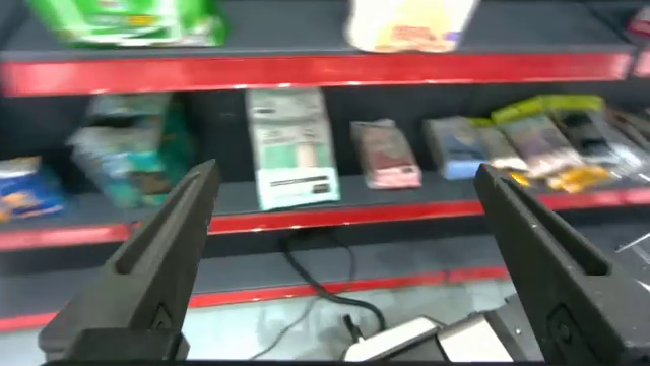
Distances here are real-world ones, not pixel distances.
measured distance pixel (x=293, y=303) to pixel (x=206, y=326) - 29 cm
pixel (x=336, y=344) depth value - 108 cm
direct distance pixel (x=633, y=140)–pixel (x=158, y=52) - 115 cm
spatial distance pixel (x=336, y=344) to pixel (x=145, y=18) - 102 cm
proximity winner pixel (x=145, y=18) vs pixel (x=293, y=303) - pixel (x=145, y=18)
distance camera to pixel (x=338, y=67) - 45 cm
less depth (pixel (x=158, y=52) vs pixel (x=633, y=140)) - pixel (x=158, y=52)
